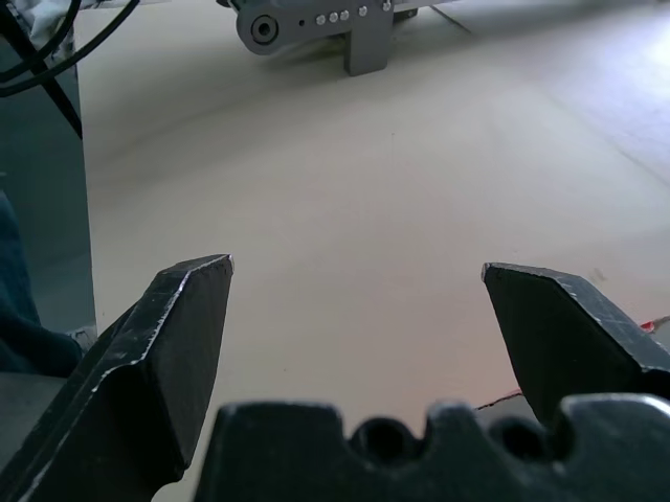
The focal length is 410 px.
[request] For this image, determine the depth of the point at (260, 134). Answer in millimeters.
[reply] The camera is 304 mm from the point at (260, 134).
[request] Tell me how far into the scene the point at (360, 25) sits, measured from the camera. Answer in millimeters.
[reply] Maybe 333 mm.
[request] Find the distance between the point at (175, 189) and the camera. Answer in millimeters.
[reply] 265 mm.
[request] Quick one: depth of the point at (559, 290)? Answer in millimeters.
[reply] 74 mm from the camera.
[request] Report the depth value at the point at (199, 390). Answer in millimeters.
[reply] The depth is 75 mm.
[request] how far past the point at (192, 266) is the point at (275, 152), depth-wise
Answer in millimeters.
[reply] Something like 208 mm.
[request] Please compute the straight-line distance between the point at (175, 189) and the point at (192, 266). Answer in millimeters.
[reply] About 200 mm, straight-line.
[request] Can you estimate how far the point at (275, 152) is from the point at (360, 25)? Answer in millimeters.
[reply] About 137 mm apart.
